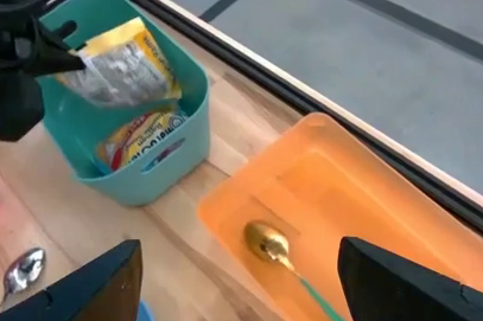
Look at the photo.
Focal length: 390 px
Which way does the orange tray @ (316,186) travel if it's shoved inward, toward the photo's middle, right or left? Left
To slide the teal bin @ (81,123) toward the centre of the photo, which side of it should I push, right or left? Left
